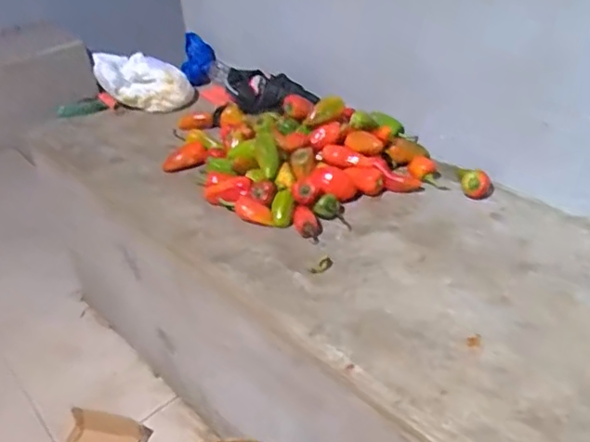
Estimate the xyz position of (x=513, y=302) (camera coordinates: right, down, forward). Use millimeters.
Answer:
(271, 101, 745)

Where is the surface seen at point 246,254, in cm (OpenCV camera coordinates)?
(-7.1, 5.0, 87.7)

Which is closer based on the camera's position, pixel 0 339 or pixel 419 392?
pixel 419 392

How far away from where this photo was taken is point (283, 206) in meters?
0.911

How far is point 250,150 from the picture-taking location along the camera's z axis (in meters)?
0.990

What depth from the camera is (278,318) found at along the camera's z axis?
0.796 metres

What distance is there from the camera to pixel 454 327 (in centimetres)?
72.1

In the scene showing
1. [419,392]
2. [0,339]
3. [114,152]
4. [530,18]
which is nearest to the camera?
[419,392]

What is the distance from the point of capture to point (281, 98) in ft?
3.685

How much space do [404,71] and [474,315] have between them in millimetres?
465

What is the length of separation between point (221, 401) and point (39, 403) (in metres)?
0.596

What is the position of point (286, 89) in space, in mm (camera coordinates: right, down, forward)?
(-16, -249, 1130)

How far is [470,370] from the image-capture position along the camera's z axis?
26.31 inches

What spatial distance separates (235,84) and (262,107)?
7.1 cm

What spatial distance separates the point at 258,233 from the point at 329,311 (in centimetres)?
20.1

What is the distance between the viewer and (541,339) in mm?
697

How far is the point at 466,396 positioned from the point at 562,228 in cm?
34.1

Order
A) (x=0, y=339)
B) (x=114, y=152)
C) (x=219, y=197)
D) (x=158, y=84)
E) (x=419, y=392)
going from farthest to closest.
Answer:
(x=0, y=339) → (x=158, y=84) → (x=114, y=152) → (x=219, y=197) → (x=419, y=392)

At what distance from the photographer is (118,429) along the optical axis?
1.175m

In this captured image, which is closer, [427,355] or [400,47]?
[427,355]

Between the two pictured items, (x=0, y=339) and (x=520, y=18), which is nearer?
(x=520, y=18)

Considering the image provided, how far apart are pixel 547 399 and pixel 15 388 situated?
4.058 feet

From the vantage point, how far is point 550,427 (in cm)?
60.3
